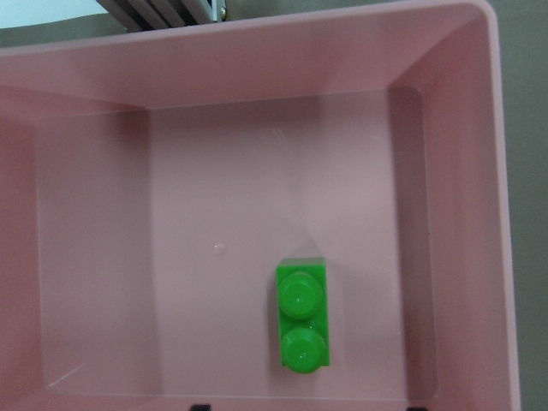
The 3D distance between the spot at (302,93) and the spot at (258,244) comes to 11.5cm.
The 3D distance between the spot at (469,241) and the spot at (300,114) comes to 14.4cm.
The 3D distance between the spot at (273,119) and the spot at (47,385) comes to 27.5cm.
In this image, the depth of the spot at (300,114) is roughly 29.0cm.
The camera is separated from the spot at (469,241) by 21.3cm.
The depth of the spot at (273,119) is 29.3cm.
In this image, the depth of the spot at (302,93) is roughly 28.6cm.
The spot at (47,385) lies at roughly 31.3cm from the camera.
